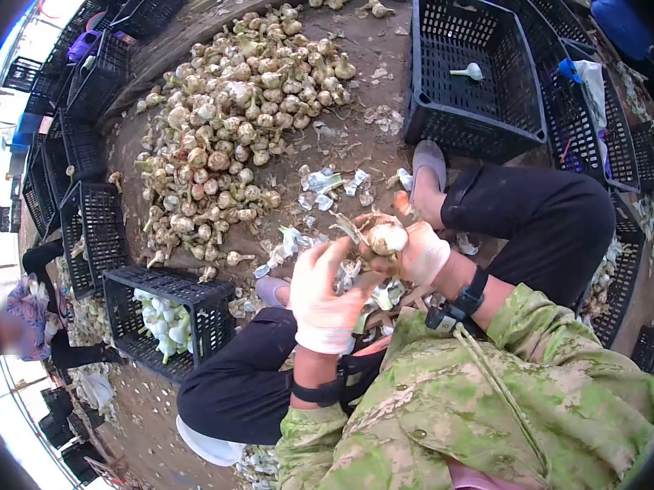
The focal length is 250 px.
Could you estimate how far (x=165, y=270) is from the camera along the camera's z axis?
75.6 cm

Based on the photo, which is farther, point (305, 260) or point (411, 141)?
point (411, 141)

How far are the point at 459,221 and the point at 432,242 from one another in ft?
0.63

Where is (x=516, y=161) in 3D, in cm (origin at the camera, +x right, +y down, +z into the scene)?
(51.5, -22.9, 50.9)

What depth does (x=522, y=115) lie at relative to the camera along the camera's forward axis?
396mm

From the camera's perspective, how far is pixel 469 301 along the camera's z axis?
10.96 inches

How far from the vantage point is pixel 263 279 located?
0.70m

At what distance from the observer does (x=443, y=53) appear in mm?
533

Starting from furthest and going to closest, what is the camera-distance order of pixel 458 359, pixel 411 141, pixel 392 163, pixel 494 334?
pixel 392 163 → pixel 411 141 → pixel 494 334 → pixel 458 359

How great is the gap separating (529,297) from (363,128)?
1.877 feet

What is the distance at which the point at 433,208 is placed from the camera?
1.623 feet

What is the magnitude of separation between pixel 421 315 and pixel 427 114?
37.7 centimetres

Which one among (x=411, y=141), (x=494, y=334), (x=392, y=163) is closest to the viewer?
(x=494, y=334)

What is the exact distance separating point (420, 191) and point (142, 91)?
4.321 feet

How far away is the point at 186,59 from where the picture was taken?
0.72m

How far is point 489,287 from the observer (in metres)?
0.27

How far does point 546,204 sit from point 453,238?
38.4 centimetres

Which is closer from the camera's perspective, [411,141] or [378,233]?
[378,233]

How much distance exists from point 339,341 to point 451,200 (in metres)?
0.34

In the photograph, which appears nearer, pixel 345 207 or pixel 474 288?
pixel 474 288

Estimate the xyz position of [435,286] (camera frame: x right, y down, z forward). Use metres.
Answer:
(0.144, 0.055, 0.307)

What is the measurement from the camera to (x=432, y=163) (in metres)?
0.53

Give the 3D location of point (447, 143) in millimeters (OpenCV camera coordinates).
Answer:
(307, -261, 551)
